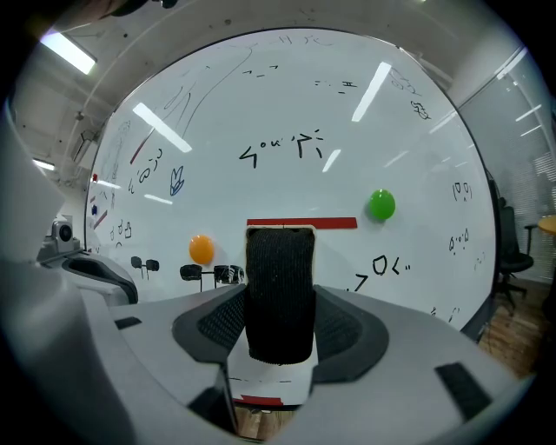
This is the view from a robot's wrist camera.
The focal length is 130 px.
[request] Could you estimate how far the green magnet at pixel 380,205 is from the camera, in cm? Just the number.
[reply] 10.8
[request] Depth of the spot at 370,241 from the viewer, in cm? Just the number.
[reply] 11.4
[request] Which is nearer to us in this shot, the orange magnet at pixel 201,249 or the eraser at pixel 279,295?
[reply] eraser
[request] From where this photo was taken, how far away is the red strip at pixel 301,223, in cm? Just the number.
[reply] 12.0
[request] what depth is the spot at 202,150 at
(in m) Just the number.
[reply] 0.135
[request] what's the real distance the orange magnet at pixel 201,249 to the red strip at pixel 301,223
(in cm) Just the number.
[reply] 10.1
